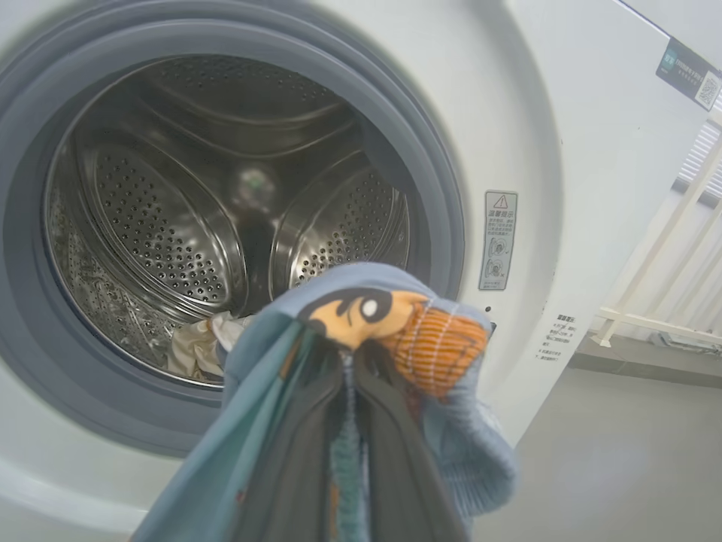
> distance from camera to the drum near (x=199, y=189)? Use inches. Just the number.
21.7
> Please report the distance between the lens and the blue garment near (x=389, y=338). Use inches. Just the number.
3.1
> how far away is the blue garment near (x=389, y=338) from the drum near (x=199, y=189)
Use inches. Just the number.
21.7
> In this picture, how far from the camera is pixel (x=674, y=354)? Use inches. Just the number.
66.0
